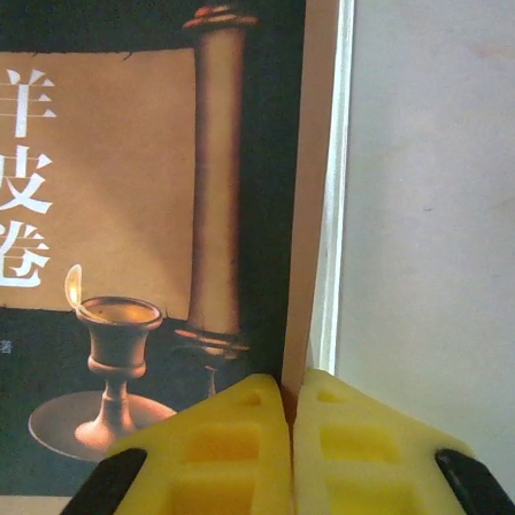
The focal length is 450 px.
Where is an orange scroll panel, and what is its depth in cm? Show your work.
Location: (92, 193)
Edge pixels: (57, 54), (57, 309)
Size in pixels = 309 - 54 = 255 px
Physical size: about 5.2 cm
Distance = focal length * physical size / size in pixels = 450 * 5.2 / 255 = 9.2 cm
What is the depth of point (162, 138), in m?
0.087
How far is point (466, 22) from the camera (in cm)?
8.3
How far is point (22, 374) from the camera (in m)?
0.096
